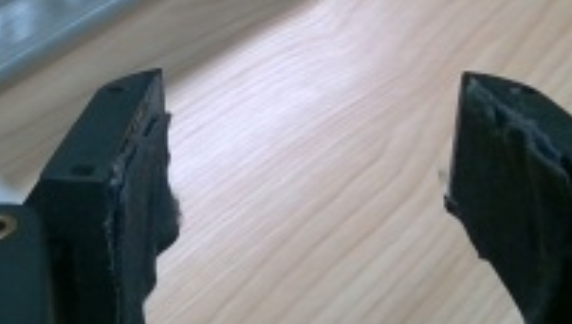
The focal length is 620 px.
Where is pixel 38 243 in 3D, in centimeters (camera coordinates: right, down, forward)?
(-2.8, 0.9, 6.8)

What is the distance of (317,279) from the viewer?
0.22 m

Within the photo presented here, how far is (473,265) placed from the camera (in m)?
0.24

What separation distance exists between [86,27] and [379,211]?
13.2 centimetres

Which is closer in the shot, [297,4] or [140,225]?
[140,225]

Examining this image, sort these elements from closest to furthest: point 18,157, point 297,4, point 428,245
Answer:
1. point 18,157
2. point 428,245
3. point 297,4

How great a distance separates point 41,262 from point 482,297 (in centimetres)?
20.0

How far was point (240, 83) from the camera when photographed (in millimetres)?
242

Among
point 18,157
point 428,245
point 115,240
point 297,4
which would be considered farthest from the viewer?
point 297,4

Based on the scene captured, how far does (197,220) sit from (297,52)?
0.08 m

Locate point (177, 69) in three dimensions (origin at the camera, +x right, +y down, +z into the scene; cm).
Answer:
(-4.3, -3.6, 23.7)

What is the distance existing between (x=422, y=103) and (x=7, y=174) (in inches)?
6.43

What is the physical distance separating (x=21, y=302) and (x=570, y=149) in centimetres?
6.6

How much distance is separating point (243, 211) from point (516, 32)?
0.16 metres

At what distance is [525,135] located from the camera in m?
0.09

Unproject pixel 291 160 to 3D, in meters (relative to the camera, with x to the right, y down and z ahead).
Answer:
(0.002, -0.001, 0.236)

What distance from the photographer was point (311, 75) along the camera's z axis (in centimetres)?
25.1

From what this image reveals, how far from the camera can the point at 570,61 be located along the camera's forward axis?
0.940 feet

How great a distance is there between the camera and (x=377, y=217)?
0.776 feet

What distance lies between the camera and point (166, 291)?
8.22 inches

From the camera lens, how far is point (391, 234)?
0.773ft

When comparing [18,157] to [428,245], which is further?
[428,245]

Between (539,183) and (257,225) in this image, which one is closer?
(539,183)
